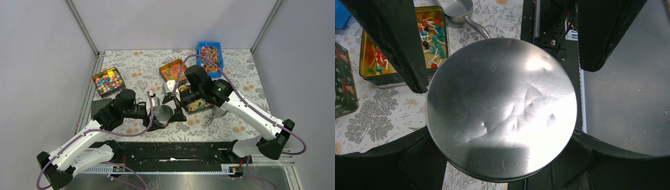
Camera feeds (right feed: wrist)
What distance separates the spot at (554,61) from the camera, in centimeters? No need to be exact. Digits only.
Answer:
10
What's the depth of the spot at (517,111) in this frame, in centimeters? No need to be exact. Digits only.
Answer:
9
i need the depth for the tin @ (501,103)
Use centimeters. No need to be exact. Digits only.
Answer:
9
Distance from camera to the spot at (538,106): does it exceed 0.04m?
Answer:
Yes
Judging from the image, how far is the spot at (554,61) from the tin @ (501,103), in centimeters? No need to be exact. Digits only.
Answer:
4
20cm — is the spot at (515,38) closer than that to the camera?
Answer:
No
